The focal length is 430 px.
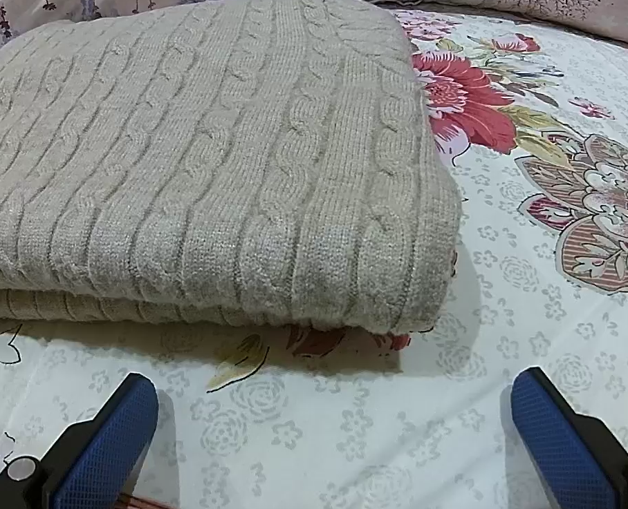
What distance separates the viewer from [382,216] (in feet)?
0.318

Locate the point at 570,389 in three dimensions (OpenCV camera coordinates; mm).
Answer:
(74, 39, 102)

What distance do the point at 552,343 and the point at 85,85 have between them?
0.623ft

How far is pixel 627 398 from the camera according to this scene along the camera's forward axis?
0.097 meters

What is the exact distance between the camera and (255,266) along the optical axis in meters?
0.095

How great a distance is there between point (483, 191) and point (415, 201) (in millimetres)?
73

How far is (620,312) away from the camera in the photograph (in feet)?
0.383

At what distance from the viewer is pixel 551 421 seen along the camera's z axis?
0.263 feet

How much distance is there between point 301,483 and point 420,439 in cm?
3.2

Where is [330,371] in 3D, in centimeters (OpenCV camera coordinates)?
(0.4, 3.2, 11.3)

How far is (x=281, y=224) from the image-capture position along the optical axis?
97mm

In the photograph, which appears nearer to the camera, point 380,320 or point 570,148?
point 380,320

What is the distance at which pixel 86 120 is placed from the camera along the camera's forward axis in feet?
0.419

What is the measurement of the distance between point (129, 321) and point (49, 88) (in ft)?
0.347

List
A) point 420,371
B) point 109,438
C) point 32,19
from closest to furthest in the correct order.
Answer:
point 109,438 < point 420,371 < point 32,19

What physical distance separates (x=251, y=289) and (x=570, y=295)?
0.338 ft

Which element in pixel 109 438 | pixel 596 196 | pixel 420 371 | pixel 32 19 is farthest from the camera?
pixel 32 19

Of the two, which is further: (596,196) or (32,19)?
(32,19)

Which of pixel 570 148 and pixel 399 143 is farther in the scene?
pixel 570 148

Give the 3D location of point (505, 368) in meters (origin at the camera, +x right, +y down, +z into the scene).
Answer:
(0.054, 0.032, 0.109)

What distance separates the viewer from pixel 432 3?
30.5 centimetres

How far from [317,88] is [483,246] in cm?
7.7

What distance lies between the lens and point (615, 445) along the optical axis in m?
0.064
